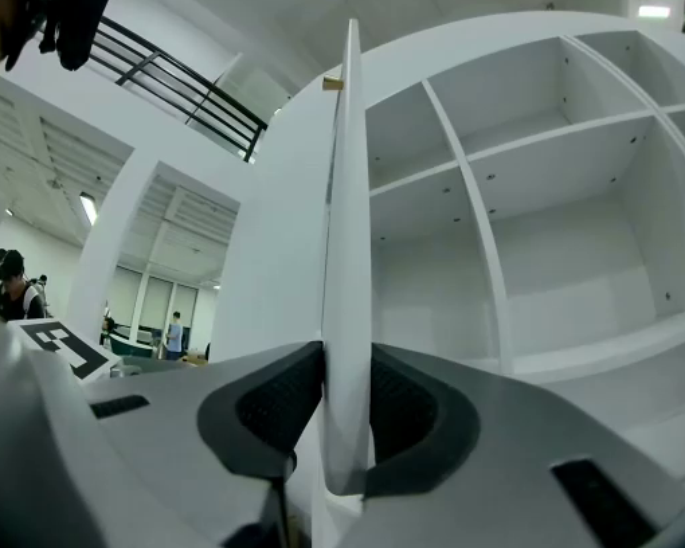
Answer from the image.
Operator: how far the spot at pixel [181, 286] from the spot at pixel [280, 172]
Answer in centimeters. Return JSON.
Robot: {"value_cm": 603.3}
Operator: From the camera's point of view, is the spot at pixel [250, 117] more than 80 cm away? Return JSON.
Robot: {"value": true}
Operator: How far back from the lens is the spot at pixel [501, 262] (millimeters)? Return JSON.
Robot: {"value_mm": 403}
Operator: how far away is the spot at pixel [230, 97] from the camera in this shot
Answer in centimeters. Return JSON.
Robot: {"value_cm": 164.7}
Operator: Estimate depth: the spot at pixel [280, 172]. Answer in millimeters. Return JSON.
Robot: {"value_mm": 1258}
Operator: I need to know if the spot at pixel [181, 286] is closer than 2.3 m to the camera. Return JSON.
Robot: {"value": false}
